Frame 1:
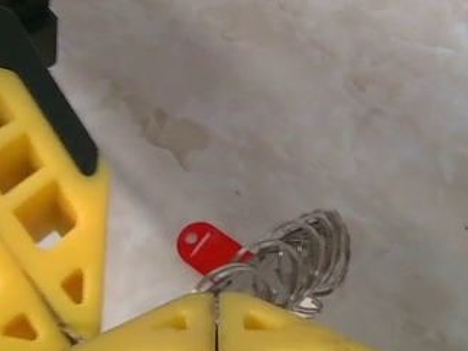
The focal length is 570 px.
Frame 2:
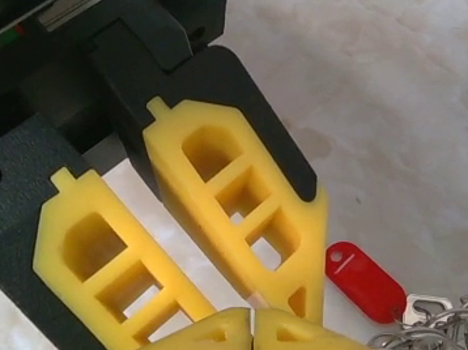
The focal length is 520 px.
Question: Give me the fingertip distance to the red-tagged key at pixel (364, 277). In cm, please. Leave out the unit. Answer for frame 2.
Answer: 16.8

